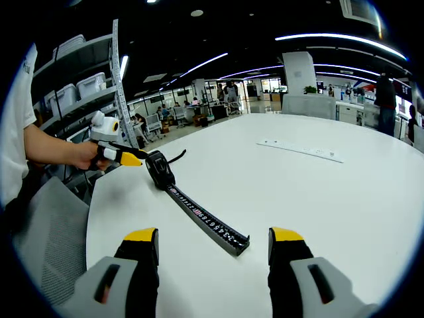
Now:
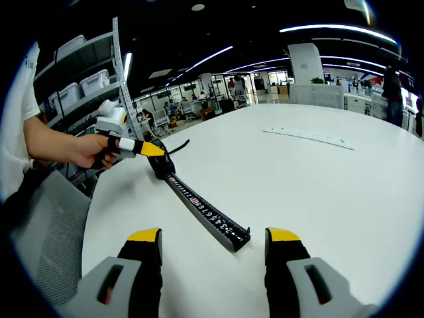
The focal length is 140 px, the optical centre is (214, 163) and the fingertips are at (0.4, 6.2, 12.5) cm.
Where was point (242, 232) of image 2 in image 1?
[243, 239]
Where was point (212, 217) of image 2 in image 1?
[215, 227]
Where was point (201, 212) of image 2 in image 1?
[205, 222]
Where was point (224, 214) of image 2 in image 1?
[226, 224]
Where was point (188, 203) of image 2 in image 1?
[191, 214]
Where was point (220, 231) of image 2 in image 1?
[223, 239]
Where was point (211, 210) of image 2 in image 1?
[214, 220]
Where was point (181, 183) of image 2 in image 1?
[183, 195]
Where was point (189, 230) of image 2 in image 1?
[194, 239]
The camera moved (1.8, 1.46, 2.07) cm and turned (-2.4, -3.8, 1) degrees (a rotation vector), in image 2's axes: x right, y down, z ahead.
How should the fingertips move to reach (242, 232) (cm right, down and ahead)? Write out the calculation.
Same point in image 1: (243, 239)
Lens distortion: too large to triangulate
Depth ≈ 13.6 cm
Right of the camera ≈ 3.0 cm
Down from the camera ≈ 7.4 cm
From the fingertips = (right, down, depth) - fingertips = (3.0, 7.4, 13.6) - (0.4, 6.2, 12.5) = (2.6, 1.2, 1.1) cm
Between the fingers? maybe
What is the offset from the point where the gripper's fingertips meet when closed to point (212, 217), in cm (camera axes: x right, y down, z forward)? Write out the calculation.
Same point in image 1: (215, 227)
Lens distortion: small
Corrected for the turn = (215, 227) rotated by (2.4, 3.8, -1) degrees = (225, 220)
Disparity in x = 225 - 212 = 13 px
Pixels from centre = 225 - 214 = 11 px
Depth = (focal length · move right - pixels from centre · move ahead) / disparity = (140 · 1.8 - 11 · 2.07) / 13 = (252 - 22.77) / 13 = 229.23 / 13 = 17.6 cm
Right of the camera ≈ -0.3 cm
Down from the camera ≈ 7.2 cm
From the fingertips = (right, down, depth) - fingertips = (-0.3, 7.2, 17.6) - (0.4, 6.2, 12.5) = (-0.7, 1.0, 5.1) cm
Between the fingers? no
